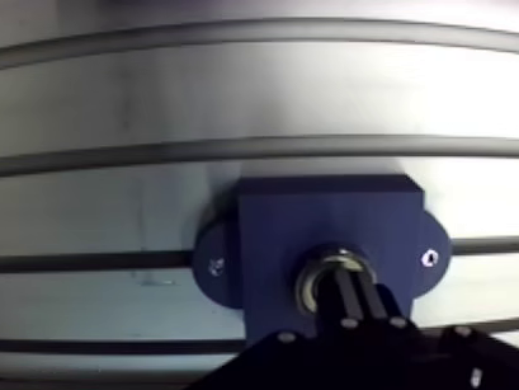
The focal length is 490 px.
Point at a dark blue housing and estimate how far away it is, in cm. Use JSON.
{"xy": [282, 219], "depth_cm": 19.1}
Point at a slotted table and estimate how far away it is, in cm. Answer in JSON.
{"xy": [85, 113], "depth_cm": 19.3}
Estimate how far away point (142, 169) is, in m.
0.20
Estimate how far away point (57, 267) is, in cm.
22.5
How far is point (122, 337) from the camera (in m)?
0.24
